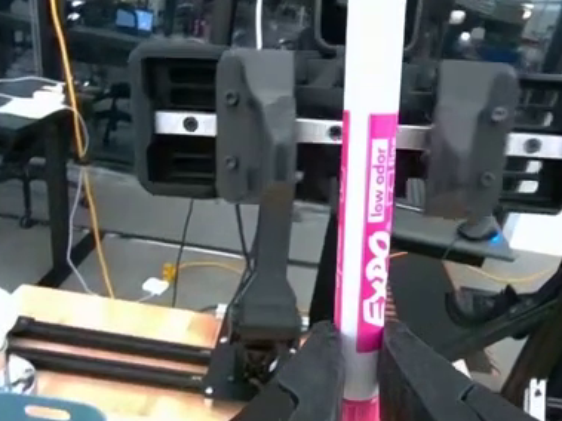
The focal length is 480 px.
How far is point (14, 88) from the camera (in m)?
1.833
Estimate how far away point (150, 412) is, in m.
0.597
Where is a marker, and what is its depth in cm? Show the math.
Location: (353, 260)
Endpoints: (337, 255), (387, 258)
Apparent size = √((387 - 337)² + (258 - 255)²) = 50 px
Real size ≈ 1.0 cm
Distance from the camera = focal length × real size / apparent size = 480 × 1.0 / 50 = 9.6 cm
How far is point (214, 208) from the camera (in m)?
2.876
